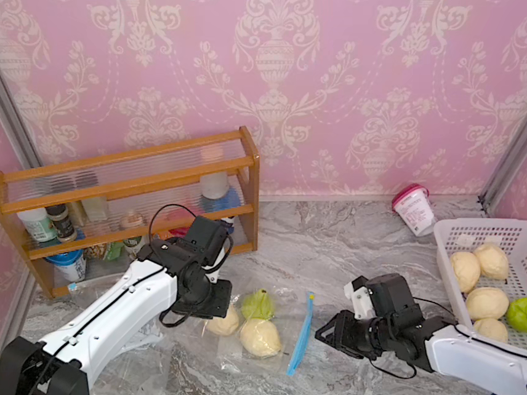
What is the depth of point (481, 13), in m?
0.875
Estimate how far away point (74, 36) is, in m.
0.921
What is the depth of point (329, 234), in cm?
115.9
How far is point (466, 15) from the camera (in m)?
0.880
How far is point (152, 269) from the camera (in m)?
0.589
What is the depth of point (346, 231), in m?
1.163
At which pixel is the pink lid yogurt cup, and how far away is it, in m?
(411, 201), 1.135 m
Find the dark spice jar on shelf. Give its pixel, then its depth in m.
(58, 213), 0.887 m
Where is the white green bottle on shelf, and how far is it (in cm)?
(37, 223), 90.4 cm
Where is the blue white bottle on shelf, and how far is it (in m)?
(217, 195), 1.020 m
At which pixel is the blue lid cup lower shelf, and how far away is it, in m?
(71, 265), 0.977 m
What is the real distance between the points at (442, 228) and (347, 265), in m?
0.229
